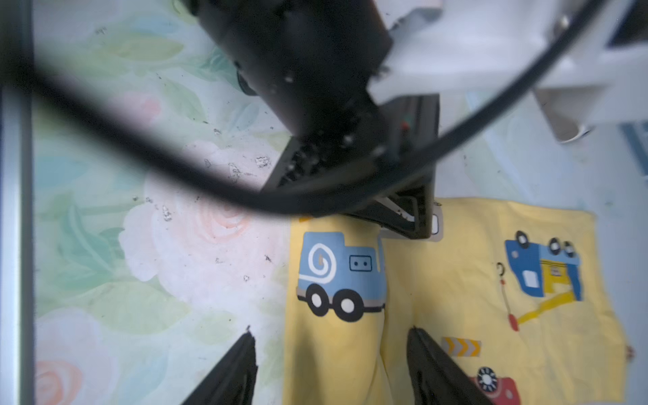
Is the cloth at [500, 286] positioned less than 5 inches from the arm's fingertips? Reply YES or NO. NO
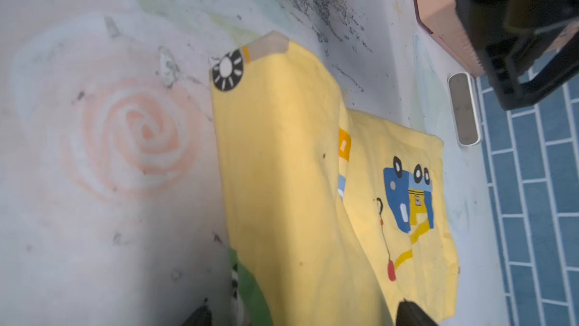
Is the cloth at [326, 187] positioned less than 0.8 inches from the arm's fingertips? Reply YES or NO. NO
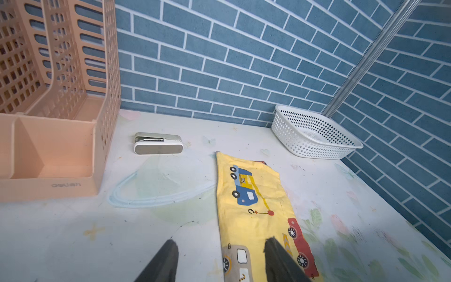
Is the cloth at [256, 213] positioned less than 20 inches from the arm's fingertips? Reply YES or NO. YES
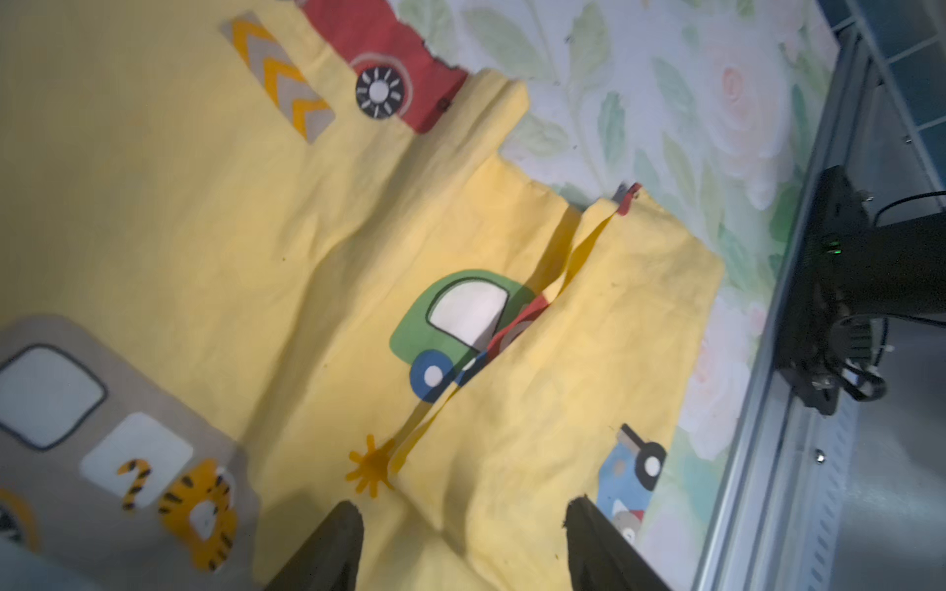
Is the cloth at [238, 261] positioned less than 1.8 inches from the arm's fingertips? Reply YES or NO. NO
